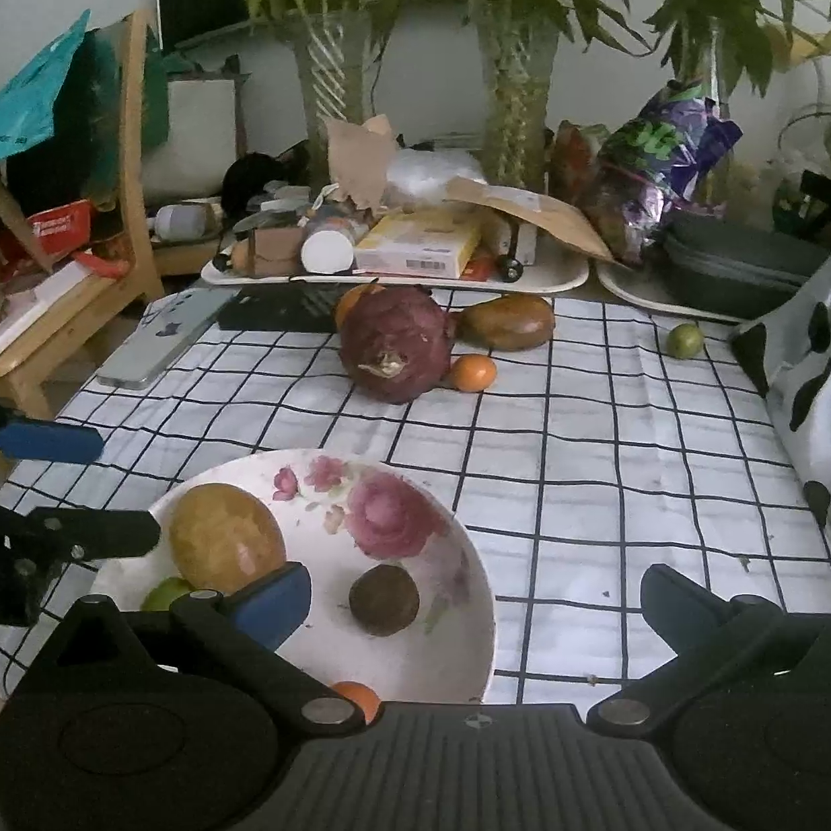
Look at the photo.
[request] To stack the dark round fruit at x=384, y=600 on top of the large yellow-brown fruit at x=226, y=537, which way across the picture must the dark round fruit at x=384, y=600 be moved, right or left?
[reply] left
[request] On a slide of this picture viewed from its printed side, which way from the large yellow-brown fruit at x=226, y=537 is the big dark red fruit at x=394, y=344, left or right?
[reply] right
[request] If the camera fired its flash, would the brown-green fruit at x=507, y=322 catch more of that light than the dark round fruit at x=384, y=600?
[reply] no
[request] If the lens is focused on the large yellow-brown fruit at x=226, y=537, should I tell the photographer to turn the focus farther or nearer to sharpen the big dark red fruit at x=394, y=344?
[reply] farther
